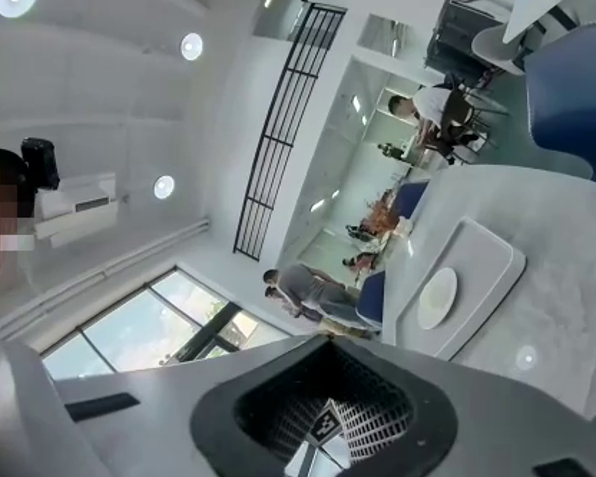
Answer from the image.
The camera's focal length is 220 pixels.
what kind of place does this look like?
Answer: an indoor dining area, like a cafeteria
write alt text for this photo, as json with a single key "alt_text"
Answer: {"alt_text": "tilted wide-angle view of a bright white dining area with a tray and plate on a table, blue chairs and people in the background"}
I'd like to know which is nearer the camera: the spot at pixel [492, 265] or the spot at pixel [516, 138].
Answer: The spot at pixel [492, 265], by the look of it.
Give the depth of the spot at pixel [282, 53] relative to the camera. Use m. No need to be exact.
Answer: Roughly 3.4m from the viewpoint.
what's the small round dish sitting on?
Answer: a light grey tray
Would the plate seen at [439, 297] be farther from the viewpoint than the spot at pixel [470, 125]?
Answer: no
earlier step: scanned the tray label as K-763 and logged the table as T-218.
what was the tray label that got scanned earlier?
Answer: the tray label was K-763.
